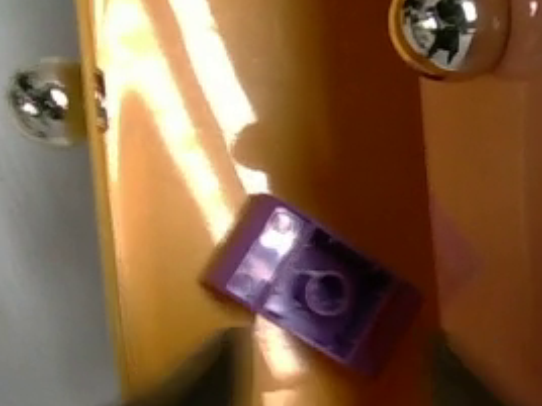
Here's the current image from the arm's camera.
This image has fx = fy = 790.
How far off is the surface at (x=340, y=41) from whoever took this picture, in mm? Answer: Approx. 251 millimetres.
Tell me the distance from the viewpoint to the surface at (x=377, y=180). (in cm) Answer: Approx. 24.8 centimetres.
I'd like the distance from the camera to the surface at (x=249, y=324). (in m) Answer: Approx. 0.237 metres.
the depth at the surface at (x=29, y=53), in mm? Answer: Approx. 339 millimetres.
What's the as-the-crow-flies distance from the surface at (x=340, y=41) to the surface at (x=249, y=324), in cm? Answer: Approx. 9.2 centimetres.
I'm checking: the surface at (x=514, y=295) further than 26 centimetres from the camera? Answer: No.
